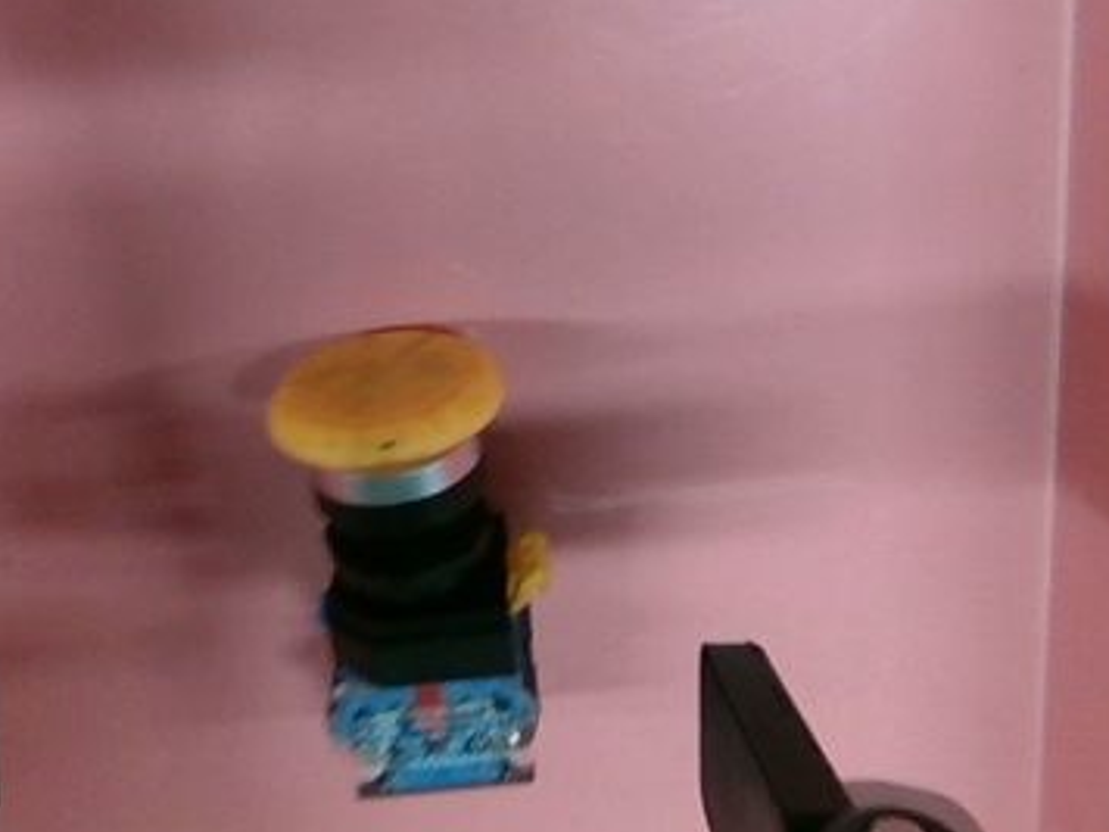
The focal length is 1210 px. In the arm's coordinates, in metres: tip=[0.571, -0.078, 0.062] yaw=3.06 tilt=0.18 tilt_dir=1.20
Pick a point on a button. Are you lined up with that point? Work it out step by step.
Button: at (403, 543)
Spot straight below the gripper: (369, 550)
Offset right in the picture ≈ 0.006 m
Offset up in the picture ≈ 0.001 m
Picture right, in the arm's axes = (cos(yaw), sin(yaw)) = (cos(3.06), sin(3.06)) = (-0.997, 0.082)
Picture up, in the arm's axes = (-sin(yaw), cos(yaw)) = (-0.082, -0.997)
Move = offset right × picture right + offset up × picture up = 0.006 × (-0.997, 0.082) + 0.001 × (-0.082, -0.997) = (-0.006, -0.001) m
Target = tip + move = (0.571, -0.078) + (-0.006, -0.001) = (0.565, -0.079) m
Distance to move = √((-0.006)² + (-0.001)²) = 0.006 m
Lined up (within 0.02 m)? 0.006 < 0.02, so yes
